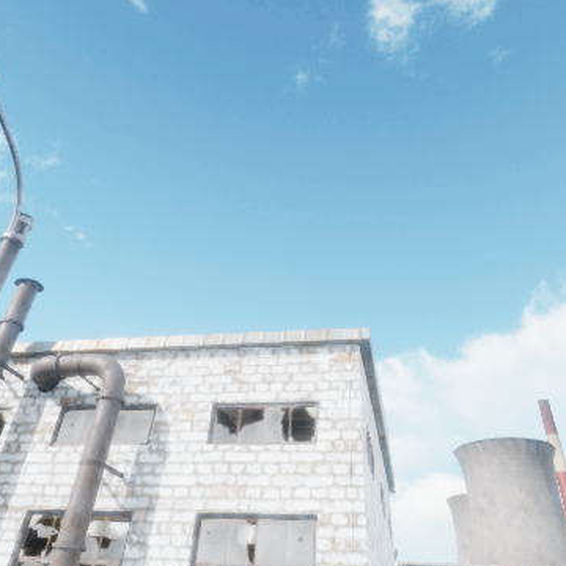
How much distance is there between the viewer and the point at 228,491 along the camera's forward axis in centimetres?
1317

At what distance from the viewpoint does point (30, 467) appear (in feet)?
47.8

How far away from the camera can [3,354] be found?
50.5 feet

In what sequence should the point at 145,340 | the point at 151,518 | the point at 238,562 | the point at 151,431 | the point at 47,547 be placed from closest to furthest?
1. the point at 151,518
2. the point at 151,431
3. the point at 145,340
4. the point at 238,562
5. the point at 47,547

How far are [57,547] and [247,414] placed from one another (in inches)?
334

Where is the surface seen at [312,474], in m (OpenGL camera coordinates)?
(0.72, -4.45, -12.96)

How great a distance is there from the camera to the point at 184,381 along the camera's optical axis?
14.9m

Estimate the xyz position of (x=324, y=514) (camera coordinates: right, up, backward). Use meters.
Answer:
(0.97, -5.15, -12.46)

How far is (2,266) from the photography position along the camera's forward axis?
650 centimetres

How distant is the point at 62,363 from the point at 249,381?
5167 mm

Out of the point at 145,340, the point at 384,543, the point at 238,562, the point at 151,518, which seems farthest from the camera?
the point at 238,562

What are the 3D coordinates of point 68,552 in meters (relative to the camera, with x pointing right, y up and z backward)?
(-4.58, -5.65, -12.05)

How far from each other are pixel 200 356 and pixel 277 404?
9.02ft

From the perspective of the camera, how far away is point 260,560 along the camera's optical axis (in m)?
28.5

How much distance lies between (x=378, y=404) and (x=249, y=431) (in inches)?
200

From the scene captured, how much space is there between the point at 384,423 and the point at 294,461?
28.9 feet

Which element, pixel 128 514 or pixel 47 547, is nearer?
pixel 128 514

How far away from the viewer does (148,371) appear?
15.3m

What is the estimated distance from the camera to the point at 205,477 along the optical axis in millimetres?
13458

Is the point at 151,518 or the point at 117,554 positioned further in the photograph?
the point at 117,554

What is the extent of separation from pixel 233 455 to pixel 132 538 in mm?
2865

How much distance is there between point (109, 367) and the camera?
14196mm
